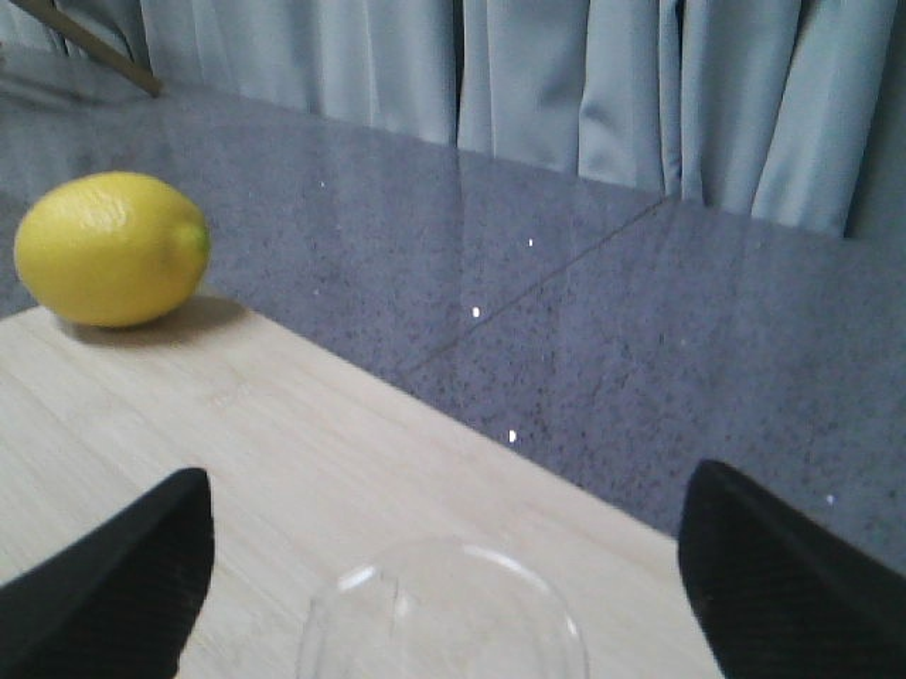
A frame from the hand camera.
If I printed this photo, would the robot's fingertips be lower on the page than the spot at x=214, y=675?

no

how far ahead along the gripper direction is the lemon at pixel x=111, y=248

0.179 metres

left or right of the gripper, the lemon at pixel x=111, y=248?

left

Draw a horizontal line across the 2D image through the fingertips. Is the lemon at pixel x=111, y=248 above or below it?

above

